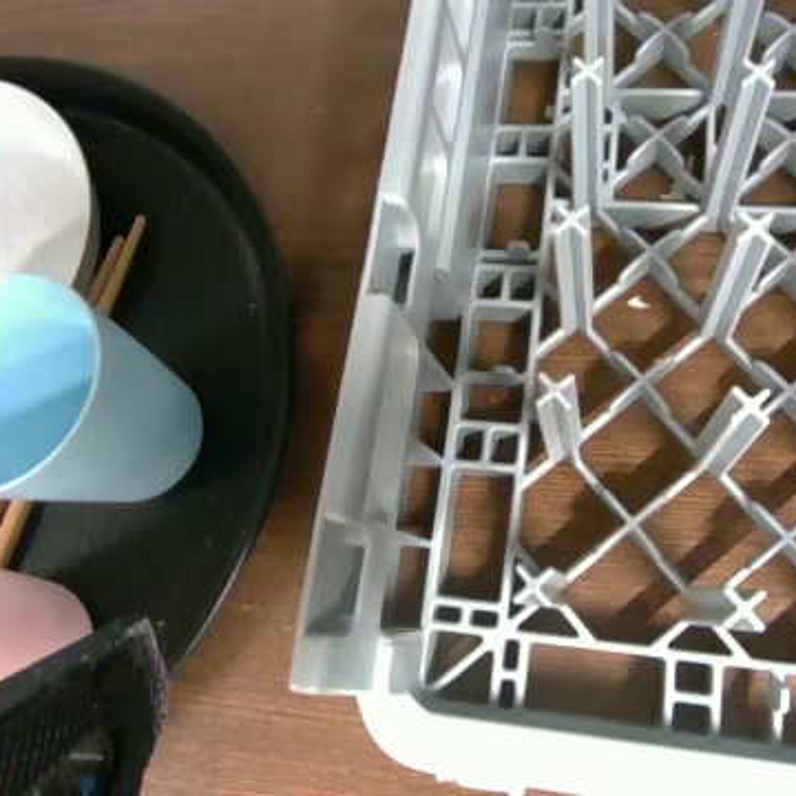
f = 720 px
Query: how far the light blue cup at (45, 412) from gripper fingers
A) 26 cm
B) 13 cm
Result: A
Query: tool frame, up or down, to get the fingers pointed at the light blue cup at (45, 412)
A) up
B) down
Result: B
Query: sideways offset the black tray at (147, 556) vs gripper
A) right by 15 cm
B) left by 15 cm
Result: B
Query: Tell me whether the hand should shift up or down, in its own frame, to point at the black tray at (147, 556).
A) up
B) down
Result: B
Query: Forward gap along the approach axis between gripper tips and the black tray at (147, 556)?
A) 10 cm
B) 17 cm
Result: B
